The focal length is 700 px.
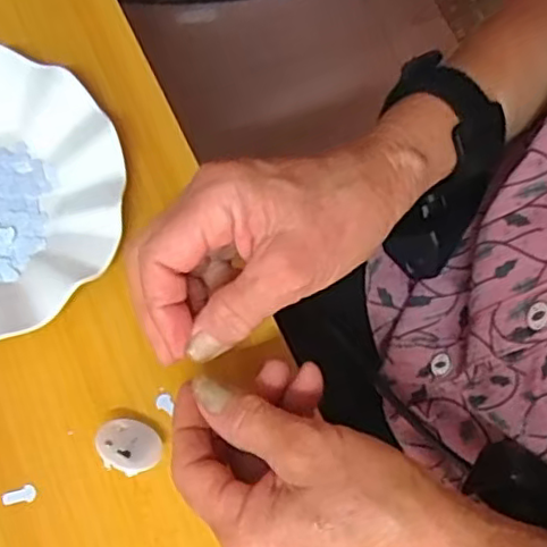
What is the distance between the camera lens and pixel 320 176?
300 mm

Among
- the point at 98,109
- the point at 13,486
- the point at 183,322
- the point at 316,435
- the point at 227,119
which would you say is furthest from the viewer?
the point at 227,119

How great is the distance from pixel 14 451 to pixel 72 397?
0.130ft

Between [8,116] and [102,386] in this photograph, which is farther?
[8,116]

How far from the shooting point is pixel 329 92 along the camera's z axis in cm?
109.1

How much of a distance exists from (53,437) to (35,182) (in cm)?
15.1

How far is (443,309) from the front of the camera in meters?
0.41

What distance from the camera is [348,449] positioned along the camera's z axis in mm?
269

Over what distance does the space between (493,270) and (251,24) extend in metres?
0.89

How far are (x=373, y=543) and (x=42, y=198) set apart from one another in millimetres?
268

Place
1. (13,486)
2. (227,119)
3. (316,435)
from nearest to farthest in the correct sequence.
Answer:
(316,435) → (13,486) → (227,119)

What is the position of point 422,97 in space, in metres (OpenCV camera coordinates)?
(0.068, -0.080, 0.339)

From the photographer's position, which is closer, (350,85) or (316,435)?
(316,435)

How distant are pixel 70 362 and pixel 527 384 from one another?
230mm

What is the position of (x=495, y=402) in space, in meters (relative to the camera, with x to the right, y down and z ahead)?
(0.113, 0.067, 0.359)

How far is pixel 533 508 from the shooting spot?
0.31 m

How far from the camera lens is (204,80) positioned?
1.09 meters

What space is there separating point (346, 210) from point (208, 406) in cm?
10.4

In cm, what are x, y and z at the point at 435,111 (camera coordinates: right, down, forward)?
(7.3, -7.2, 33.2)

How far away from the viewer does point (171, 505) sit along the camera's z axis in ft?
1.11

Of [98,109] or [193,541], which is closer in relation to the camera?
[193,541]

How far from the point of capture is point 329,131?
3.434ft

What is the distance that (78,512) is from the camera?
33.6 cm
